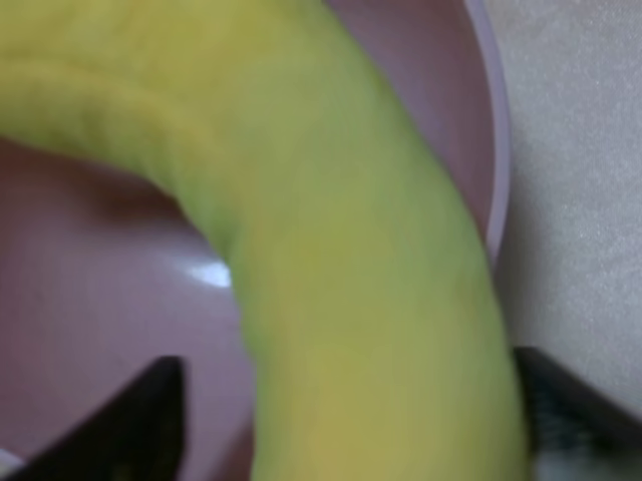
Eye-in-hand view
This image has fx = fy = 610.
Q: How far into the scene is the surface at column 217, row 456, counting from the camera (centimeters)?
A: Approximately 14.8 centimeters.
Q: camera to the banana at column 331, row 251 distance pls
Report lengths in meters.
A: 0.100 meters, roughly.
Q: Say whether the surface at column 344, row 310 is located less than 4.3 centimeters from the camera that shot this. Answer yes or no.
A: No.
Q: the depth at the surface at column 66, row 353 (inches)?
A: About 6.8 inches.
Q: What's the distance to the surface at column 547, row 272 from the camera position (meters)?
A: Roughly 0.190 meters.
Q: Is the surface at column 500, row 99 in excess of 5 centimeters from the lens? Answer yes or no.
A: Yes.
